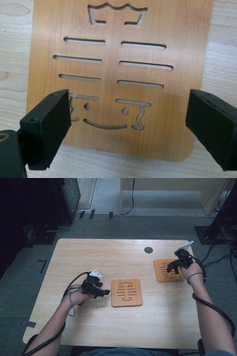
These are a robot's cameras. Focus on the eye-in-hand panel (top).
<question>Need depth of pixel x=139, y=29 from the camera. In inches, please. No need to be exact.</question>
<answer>5 in</answer>
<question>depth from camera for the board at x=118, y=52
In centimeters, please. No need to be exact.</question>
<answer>13 cm</answer>
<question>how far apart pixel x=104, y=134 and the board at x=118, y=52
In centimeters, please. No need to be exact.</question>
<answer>7 cm</answer>
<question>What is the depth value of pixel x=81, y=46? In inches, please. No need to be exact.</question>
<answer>5 in</answer>
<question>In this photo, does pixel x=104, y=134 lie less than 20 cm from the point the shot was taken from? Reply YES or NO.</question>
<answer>YES</answer>
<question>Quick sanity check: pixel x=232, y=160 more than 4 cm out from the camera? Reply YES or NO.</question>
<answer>YES</answer>
